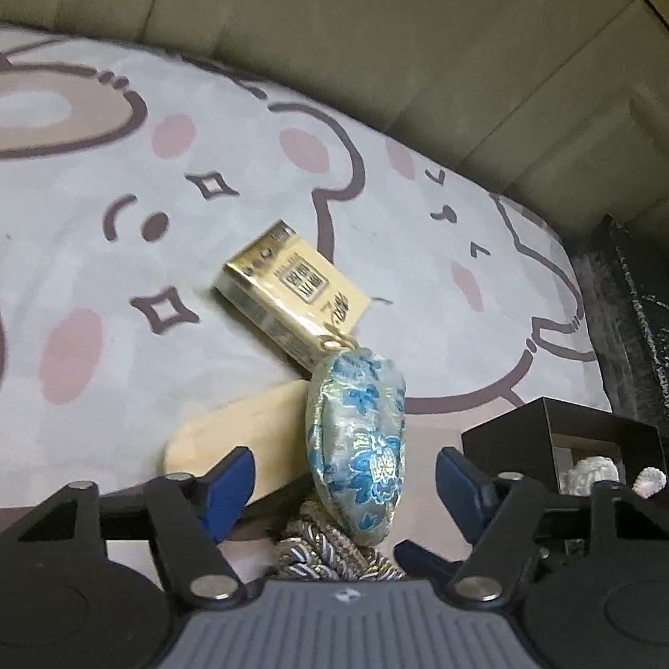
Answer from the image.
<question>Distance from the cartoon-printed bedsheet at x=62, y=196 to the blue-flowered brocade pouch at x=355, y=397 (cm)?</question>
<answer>20.6 centimetres</answer>
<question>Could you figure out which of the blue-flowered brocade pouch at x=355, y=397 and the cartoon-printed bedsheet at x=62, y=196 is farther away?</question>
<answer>the cartoon-printed bedsheet</answer>
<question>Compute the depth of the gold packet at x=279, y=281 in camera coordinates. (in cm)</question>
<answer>23.6 centimetres</answer>
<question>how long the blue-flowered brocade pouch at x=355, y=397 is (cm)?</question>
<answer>8.3 centimetres</answer>
